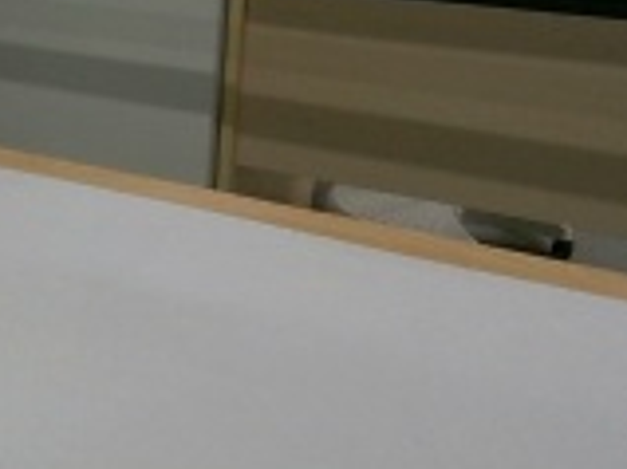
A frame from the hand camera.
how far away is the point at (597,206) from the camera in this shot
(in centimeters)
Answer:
approximately 146.0 centimeters
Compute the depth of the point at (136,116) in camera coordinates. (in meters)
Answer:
approximately 1.627 meters
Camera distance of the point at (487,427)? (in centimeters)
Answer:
approximately 30.8 centimeters
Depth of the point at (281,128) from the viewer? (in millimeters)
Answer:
approximately 1580 millimeters
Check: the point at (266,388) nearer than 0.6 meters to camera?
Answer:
yes
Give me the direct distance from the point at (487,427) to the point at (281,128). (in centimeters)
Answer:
approximately 130.4 centimeters
